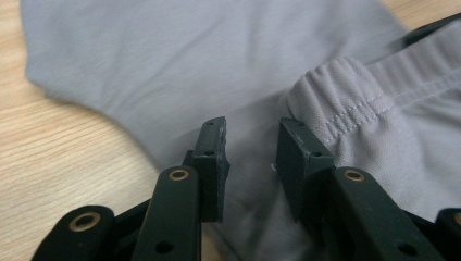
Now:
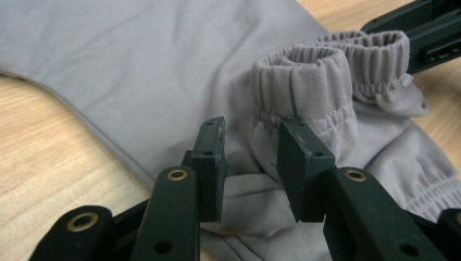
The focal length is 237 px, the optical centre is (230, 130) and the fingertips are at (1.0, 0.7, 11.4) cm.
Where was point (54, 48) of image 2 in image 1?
[125, 77]
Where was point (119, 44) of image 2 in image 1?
[191, 71]
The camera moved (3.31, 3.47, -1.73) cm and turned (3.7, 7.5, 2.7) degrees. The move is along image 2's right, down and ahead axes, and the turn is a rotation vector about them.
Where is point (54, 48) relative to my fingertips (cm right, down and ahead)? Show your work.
In image 1: (125, 77)
Lens distortion: small
Corrected for the turn = (125, 77) rotated by (-3.7, -7.5, -2.7) degrees = (85, 96)
Parallax in y = 96 - 48 = 48 px
Pixels from centre = 96 - 130 = -34 px
Depth = (focal length · move down - pixels from centre · move ahead) / parallax = (237 · 3.47 - (-34) · (-1.73)) / 48 = (822.39 - 58.82) / 48 = 763.57 / 48 = 15.9 cm
Right of the camera ≈ -12.0 cm
Down from the camera ≈ -5.6 cm
Offset = (right, down, depth) - fingertips = (-12.0, -5.6, 15.9) - (1.0, 0.7, 11.4) = (-13.0, -6.3, 4.5) cm
If I closed now, would that point be between the fingertips? no
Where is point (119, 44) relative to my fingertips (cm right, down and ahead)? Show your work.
In image 1: (191, 71)
Lens distortion: small
Corrected for the turn = (191, 71) rotated by (-3.7, -7.5, -2.7) degrees = (157, 88)
Parallax in y = 88 - 44 = 44 px
Pixels from centre = 88 - 130 = -42 px
Depth = (focal length · move down - pixels from centre · move ahead) / parallax = (237 · 3.47 - (-42) · (-1.73)) / 44 = (822.39 - 72.66) / 44 = 749.73 / 44 = 17.0 cm
Right of the camera ≈ -8.1 cm
Down from the camera ≈ -6.3 cm
Offset = (right, down, depth) - fingertips = (-8.1, -6.3, 17.0) - (1.0, 0.7, 11.4) = (-9.1, -7.0, 5.6) cm
If I closed now, would that point be between the fingertips? no
